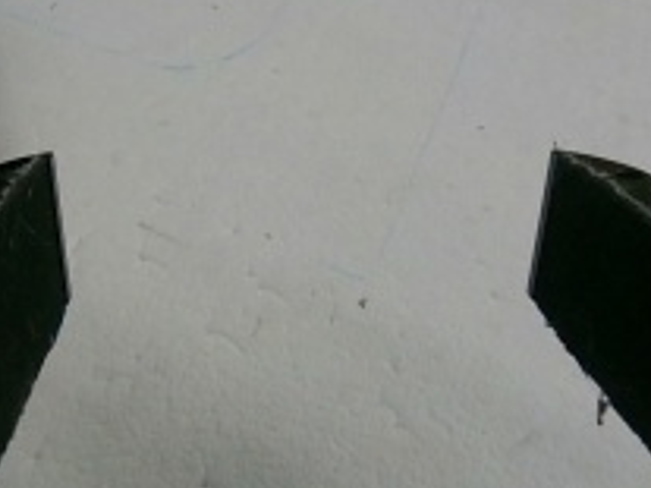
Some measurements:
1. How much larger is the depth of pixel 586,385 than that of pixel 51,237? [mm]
About 73 millimeters
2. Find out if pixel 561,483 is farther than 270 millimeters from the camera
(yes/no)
No
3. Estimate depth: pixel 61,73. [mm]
About 222 millimeters
